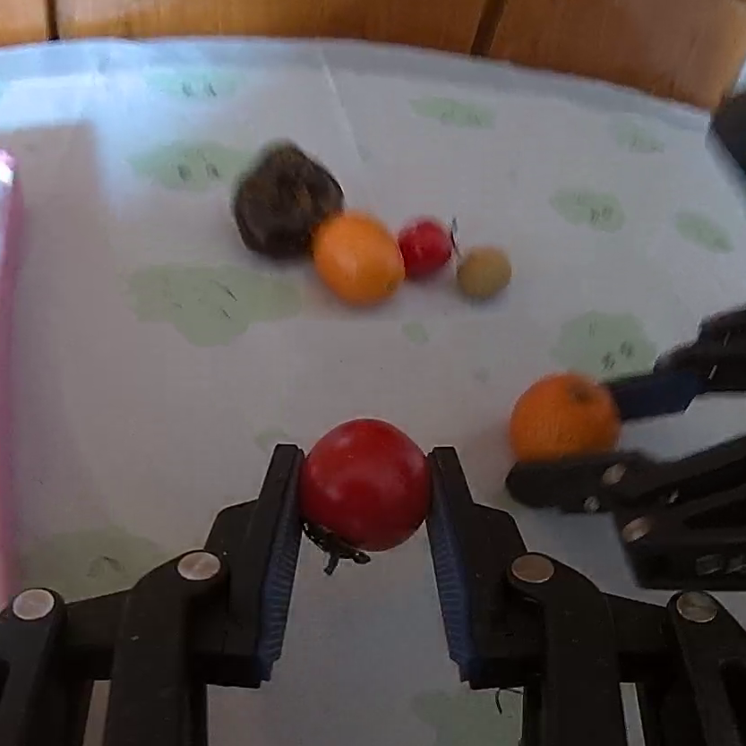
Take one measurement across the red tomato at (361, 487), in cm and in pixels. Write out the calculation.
Actual size ≈ 2.7 cm
Edge pixels: (332, 429), (393, 548)
Size in the image = sqrt((393 - 332)^2 + (548 - 429)^2) = 134 px
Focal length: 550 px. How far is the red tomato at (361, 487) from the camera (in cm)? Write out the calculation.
Depth = focal length * actual size / size in the image = 550 * 2.7 / 134 = 11.1 cm
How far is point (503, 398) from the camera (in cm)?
21.0
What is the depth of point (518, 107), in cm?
40.5
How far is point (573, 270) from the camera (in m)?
0.277
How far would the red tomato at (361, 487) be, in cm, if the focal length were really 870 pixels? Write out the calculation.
Depth = focal length * actual size / size in the image = 870 * 2.7 / 134 = 17.5 cm
